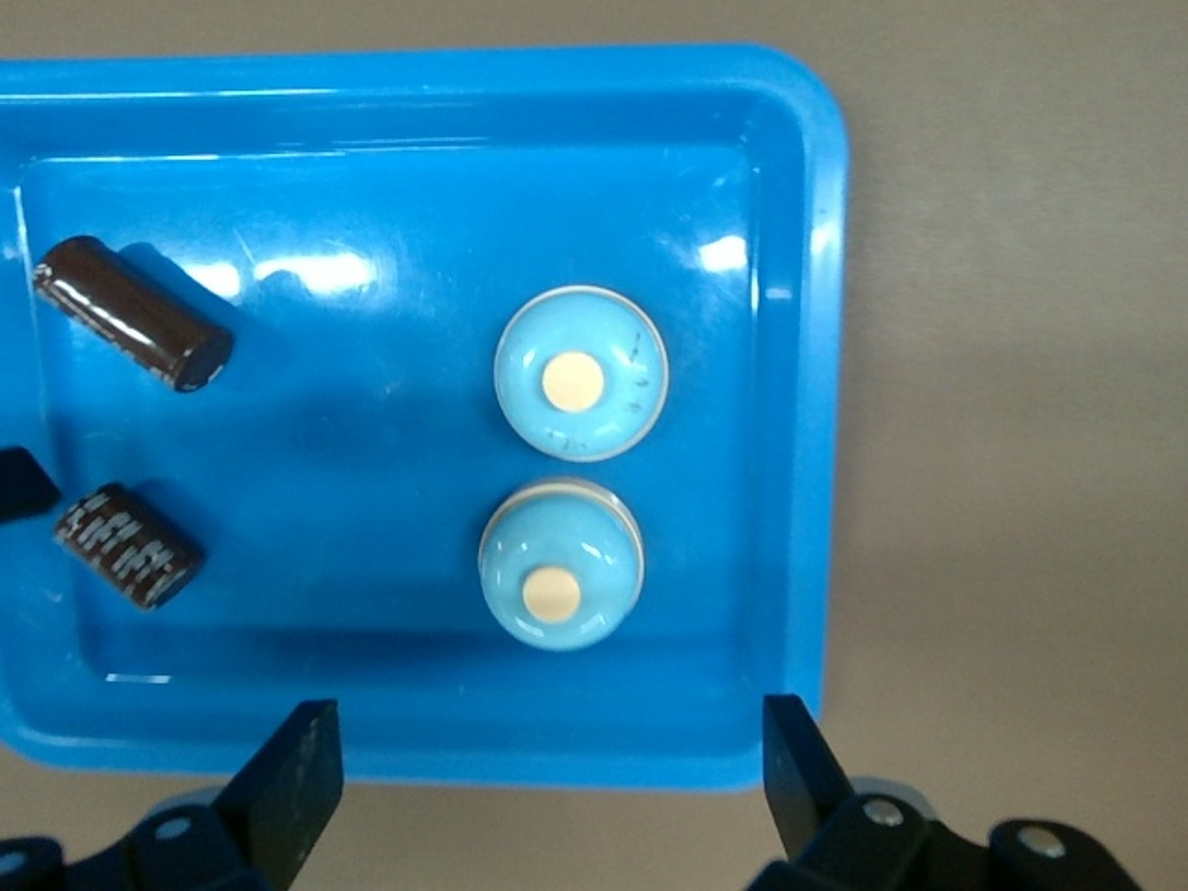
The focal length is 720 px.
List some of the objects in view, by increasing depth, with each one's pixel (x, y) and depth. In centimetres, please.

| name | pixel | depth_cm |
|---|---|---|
| light blue round lid | [581, 372] | 23.3 |
| light blue round lid | [561, 561] | 25.0 |
| dark brown cylinder | [82, 277] | 25.1 |
| blue plastic tray | [368, 229] | 27.1 |
| black plastic part | [26, 490] | 27.1 |
| dark brown cylinder | [116, 533] | 27.3 |

